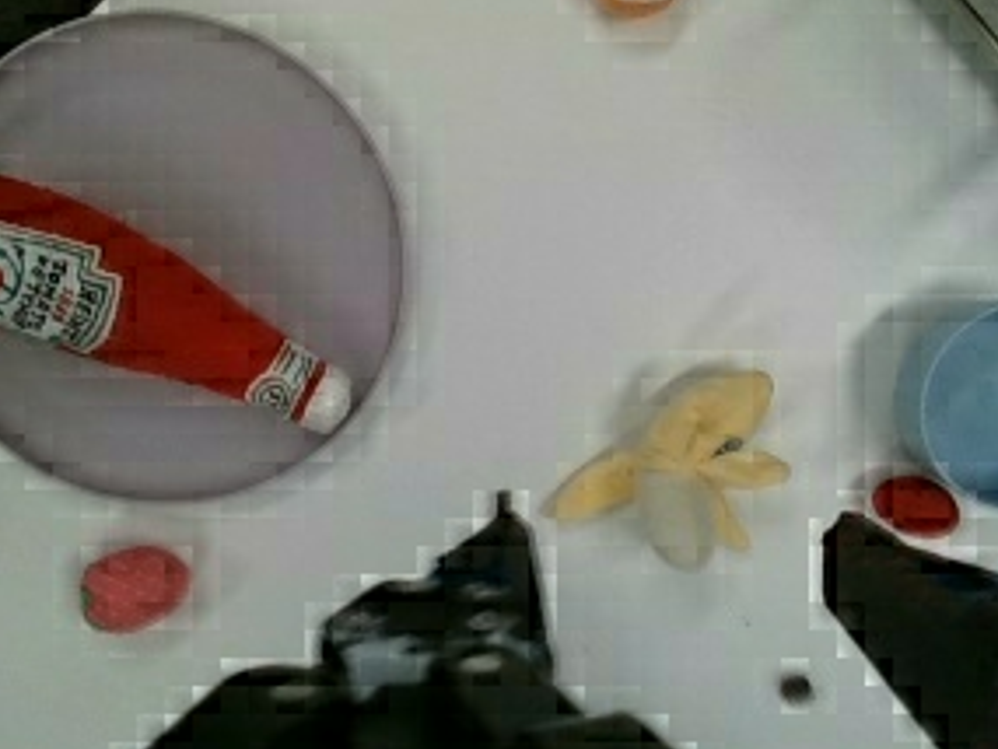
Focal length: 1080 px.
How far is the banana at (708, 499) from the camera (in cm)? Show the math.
Physical size ≈ 8.2 cm
Endpoints: (641, 425), (747, 542)
Size in pixels = √((747 - 641)² + (542 - 425)²) = 158 px
Depth = focal length × physical size / size in pixels = 1080 × 8.2 / 158 = 56.1 cm
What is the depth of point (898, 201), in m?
0.566
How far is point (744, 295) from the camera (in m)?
0.565
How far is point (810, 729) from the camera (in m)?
0.567
